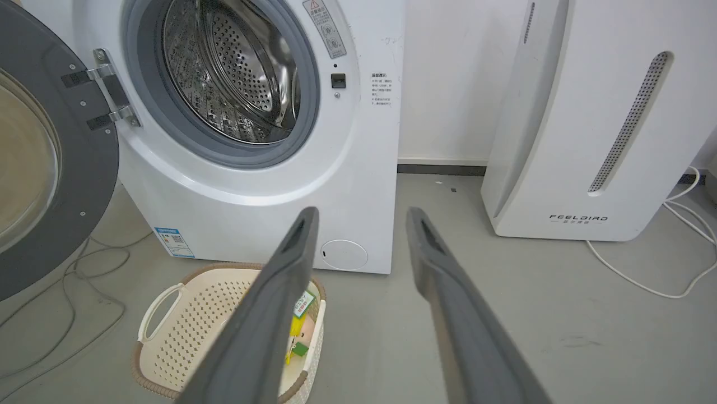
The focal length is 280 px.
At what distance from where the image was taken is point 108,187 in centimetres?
50.2

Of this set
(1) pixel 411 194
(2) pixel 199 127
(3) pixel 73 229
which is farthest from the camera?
(1) pixel 411 194

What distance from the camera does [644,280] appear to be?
65.2 cm

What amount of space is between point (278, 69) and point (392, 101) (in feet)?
1.700

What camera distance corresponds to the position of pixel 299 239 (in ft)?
0.321

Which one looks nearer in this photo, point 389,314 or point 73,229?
point 73,229

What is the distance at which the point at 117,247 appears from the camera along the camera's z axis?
848mm

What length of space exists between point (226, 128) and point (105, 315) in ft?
1.848

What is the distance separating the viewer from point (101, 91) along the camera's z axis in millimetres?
462

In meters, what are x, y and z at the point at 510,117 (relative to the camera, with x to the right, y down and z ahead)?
(0.390, -0.207, 0.695)

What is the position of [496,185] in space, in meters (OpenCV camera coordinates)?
(0.398, -0.038, 0.782)

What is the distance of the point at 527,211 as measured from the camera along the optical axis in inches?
28.08

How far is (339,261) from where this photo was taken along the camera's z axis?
66.8 centimetres

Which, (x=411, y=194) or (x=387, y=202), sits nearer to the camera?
(x=387, y=202)

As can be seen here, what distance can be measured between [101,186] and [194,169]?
0.157 metres

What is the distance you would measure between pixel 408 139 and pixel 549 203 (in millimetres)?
488

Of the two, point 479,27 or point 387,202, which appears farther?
point 479,27

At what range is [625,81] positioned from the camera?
48.7 centimetres

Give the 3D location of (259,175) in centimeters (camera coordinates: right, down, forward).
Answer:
(-19.8, -4.8, 56.3)

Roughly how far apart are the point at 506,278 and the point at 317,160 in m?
0.555

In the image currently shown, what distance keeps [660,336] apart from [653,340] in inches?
0.93

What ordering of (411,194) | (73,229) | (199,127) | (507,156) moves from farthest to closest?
1. (411,194)
2. (507,156)
3. (199,127)
4. (73,229)

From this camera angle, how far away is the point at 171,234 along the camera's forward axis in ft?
2.281
